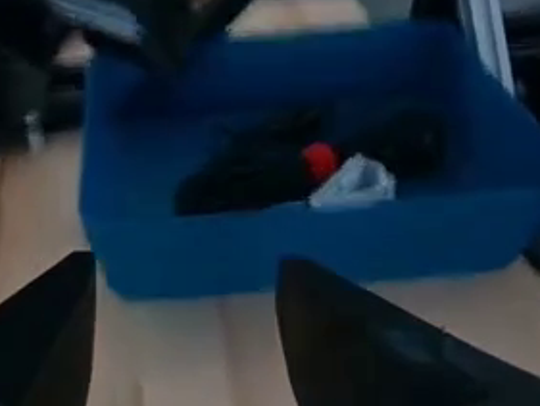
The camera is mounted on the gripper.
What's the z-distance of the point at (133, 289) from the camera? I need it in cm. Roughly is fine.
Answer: 34 centimetres.
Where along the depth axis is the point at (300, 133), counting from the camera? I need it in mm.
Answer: 437 millimetres.
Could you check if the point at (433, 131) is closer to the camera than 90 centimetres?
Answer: Yes.
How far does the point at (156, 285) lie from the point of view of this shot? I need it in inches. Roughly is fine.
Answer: 13 inches.
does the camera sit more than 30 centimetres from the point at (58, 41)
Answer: No.
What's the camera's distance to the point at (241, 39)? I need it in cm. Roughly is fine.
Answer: 44 centimetres.
